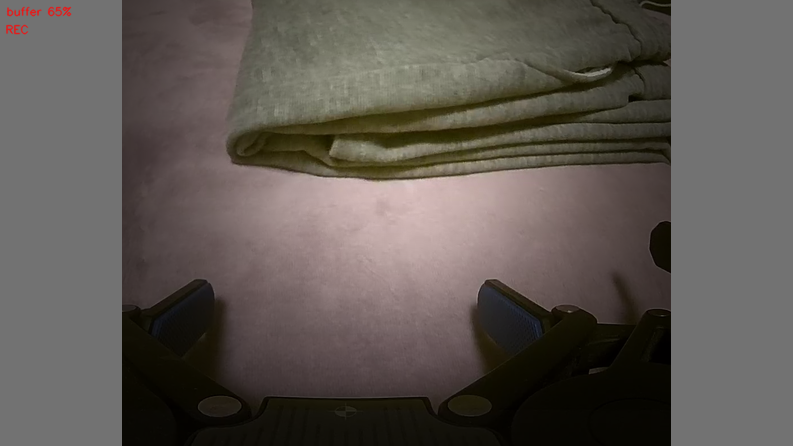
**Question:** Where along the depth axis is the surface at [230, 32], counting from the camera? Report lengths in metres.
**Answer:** 0.296

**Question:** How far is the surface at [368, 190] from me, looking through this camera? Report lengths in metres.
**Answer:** 0.197

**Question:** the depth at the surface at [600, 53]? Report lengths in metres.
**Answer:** 0.207

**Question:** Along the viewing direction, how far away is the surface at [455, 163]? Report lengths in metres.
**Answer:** 0.209

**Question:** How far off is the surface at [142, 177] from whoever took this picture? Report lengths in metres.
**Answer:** 0.185

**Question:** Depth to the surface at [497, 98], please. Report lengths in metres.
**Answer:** 0.192

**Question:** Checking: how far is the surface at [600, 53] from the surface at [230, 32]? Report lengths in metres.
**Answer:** 0.272

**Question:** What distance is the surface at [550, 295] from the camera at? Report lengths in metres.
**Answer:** 0.170

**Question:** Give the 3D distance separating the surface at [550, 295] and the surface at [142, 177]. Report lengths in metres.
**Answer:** 0.200

